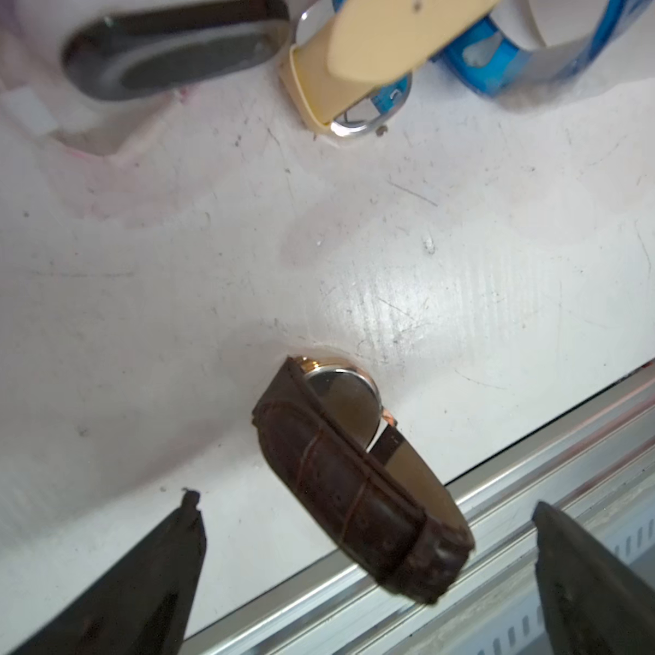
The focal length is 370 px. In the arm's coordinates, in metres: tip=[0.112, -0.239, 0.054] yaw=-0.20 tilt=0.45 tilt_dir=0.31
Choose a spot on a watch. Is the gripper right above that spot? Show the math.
Watch: pixel (349, 459)
Spot straight below the gripper: (364, 529)
Gap right in the image ≈ -0.003 m
Gap up in the image ≈ 0.020 m
Image right, in the arm's axes = (cos(yaw), sin(yaw)) = (cos(-0.20), sin(-0.20)) = (0.980, -0.199)
Image up, in the arm's axes = (-sin(yaw), cos(yaw)) = (0.199, 0.980)
Move = gap right × image right + gap up × image up = -0.003 × (0.980, -0.199) + 0.020 × (0.199, 0.980) = (0.001, 0.020) m
Target = tip + move = (0.112, -0.239) + (0.001, 0.020) = (0.113, -0.219) m
Length of the move = √(0.001² + 0.020²) = 0.02002 m
Lined up (within 0.02 m)? 0.02002 ≥ 0.02, so no
